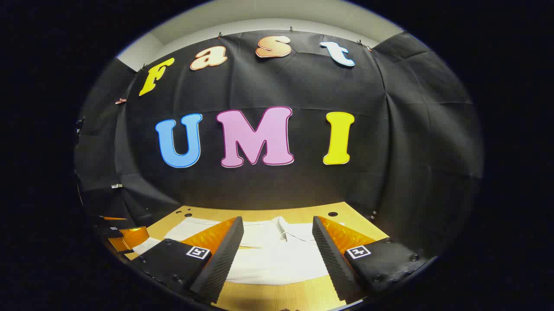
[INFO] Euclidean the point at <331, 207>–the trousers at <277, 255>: 0.480 meters
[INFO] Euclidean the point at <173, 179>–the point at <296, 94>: 0.861 meters
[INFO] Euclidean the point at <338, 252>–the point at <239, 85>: 0.686 meters
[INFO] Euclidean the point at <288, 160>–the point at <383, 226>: 0.790 meters
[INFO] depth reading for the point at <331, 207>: 0.735 meters
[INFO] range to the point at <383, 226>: 0.586 meters
